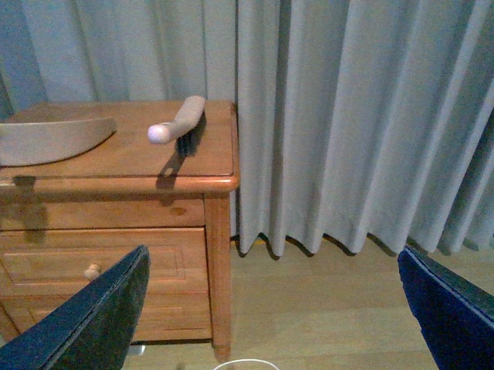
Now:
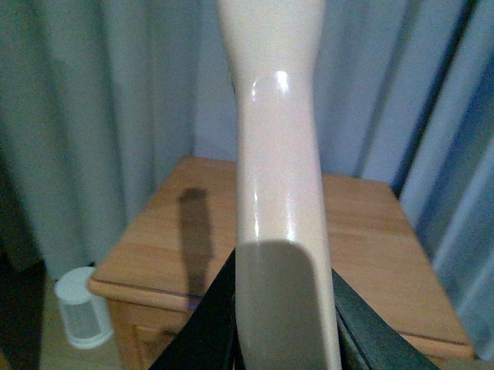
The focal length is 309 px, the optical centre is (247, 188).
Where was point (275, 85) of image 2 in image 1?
out of view
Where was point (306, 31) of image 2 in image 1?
out of view
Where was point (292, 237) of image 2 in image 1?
moved
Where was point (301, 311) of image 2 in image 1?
moved
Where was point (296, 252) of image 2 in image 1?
moved
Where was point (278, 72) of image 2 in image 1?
out of view
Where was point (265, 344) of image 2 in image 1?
out of view
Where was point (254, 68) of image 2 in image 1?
out of view
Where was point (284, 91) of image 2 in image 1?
out of view
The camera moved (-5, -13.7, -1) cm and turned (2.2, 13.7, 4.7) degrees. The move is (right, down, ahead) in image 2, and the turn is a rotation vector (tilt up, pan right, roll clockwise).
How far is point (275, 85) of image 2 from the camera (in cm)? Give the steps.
Match in image 1: out of view, so can't triangulate
Depth ≈ 8.7 cm
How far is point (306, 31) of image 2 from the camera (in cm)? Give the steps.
Match in image 1: out of view, so can't triangulate
Depth ≈ 9.4 cm
